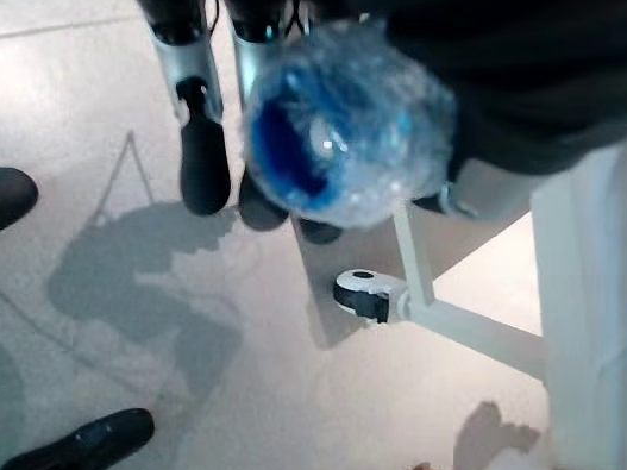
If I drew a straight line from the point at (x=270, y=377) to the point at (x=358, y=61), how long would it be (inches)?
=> ~26.2 in
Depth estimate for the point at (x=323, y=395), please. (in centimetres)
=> ~72.0 cm
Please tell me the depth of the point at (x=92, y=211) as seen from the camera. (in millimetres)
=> ~517 mm
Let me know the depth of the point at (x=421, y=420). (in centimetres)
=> ~85.7 cm
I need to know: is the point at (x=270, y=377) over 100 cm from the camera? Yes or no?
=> no
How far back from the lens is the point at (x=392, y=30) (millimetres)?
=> ~68 mm
